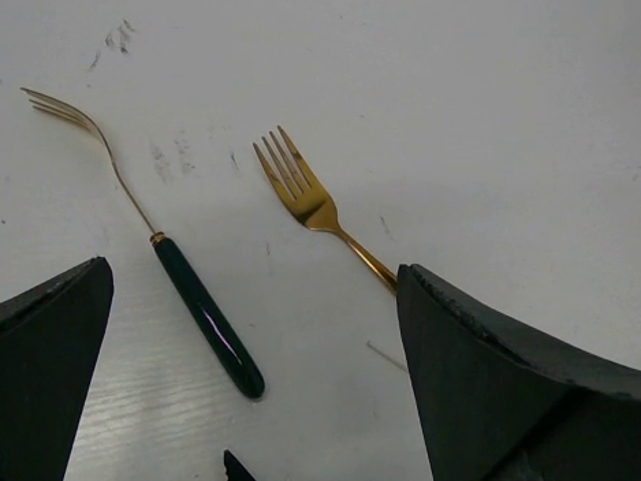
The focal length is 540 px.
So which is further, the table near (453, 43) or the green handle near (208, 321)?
The table
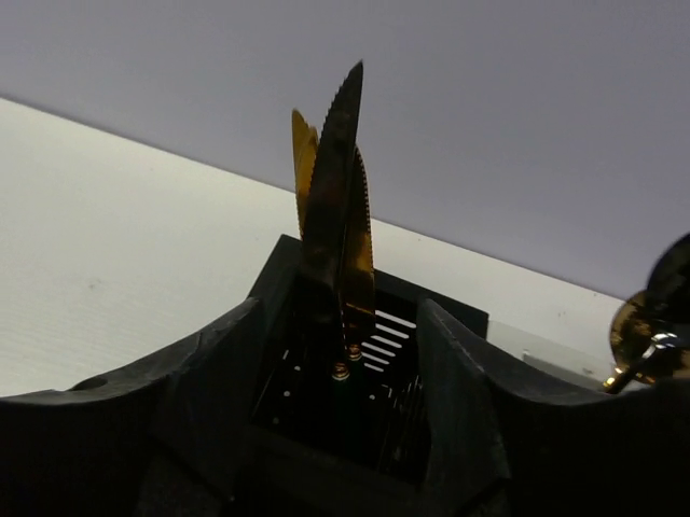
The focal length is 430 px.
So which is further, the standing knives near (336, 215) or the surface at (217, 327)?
The standing knives near (336, 215)
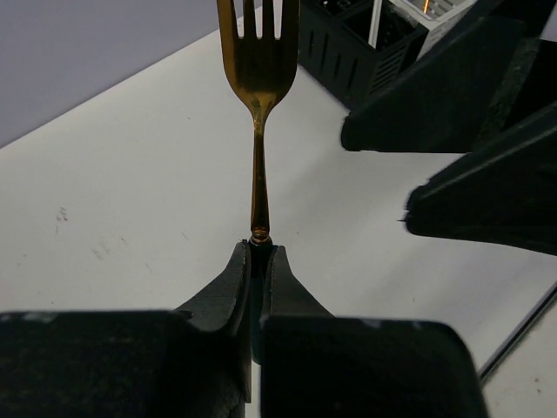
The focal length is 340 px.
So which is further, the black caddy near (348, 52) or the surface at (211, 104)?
The surface at (211, 104)
